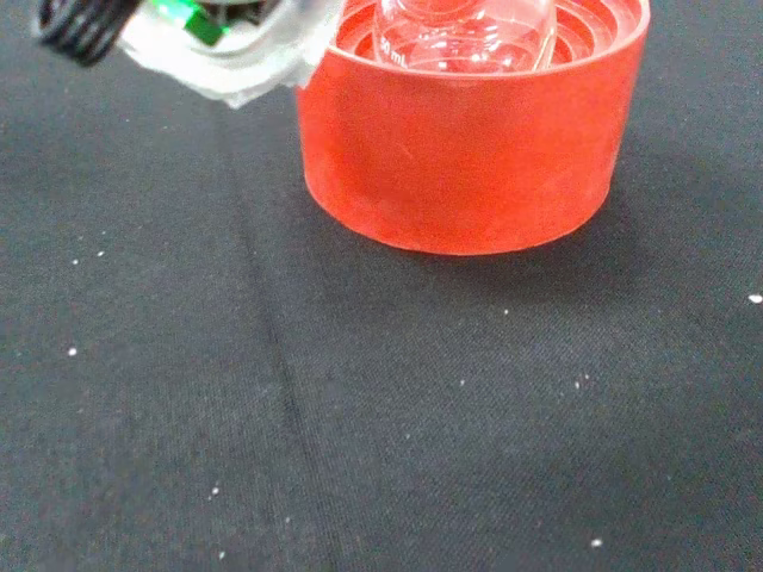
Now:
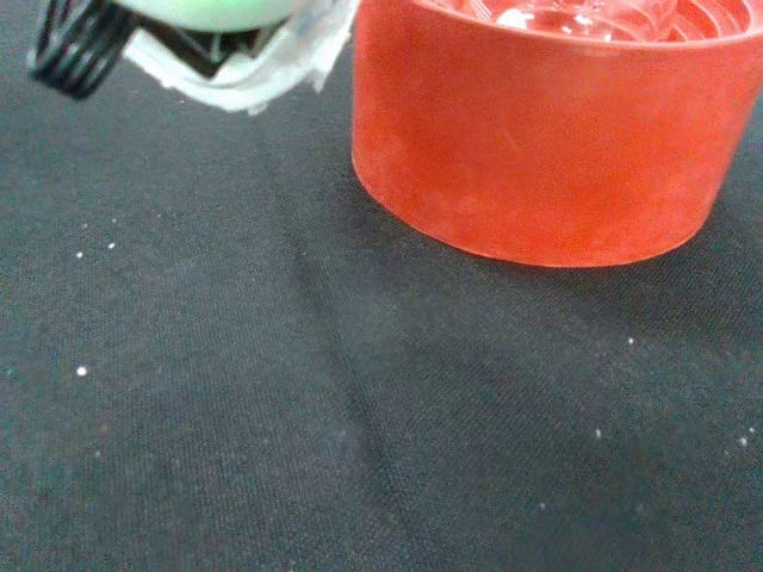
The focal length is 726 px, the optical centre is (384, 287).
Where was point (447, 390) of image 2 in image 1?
[354, 356]
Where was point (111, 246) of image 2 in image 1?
[100, 253]
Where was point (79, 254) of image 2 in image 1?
[75, 261]
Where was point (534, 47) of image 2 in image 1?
[415, 82]
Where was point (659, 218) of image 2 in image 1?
[543, 211]
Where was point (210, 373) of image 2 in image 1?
[170, 350]
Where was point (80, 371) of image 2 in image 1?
[71, 352]
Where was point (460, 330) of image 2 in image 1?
[372, 310]
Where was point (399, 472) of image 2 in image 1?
[307, 418]
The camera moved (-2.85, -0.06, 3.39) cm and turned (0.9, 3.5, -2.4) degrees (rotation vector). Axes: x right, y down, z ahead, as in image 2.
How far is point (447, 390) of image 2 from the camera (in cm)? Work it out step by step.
In image 1: (354, 356)
Lens distortion: small
Without the rotation = (354, 356) rotated by (-0.9, -3.5, 2.4) degrees = (306, 366)
Parallax in x = 306 - 447 = -141 px
Pixels from centre = 306 - 384 = -78 px
Depth = (focal length * move right - pixels from centre * move ahead) / parallax = (726 * (-2.85) - (-78) * 3.39) / (-141) = (-2069.1 - (-264.42)) / (-141) = -1804.68 / (-141) = 12.8 cm
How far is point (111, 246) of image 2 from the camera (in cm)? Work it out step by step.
In image 1: (100, 253)
Lens distortion: small
Without the rotation = (100, 253) rotated by (-0.9, -3.5, 2.4) degrees = (49, 251)
Parallax in x = 49 - 111 = -62 px
Pixels from centre = 49 - 384 = -335 px
Depth = (focal length * move right - pixels from centre * move ahead) / parallax = (726 * (-2.85) - (-335) * 3.39) / (-62) = (-2069.1 - (-1135.65)) / (-62) = -933.45 / (-62) = 15.1 cm
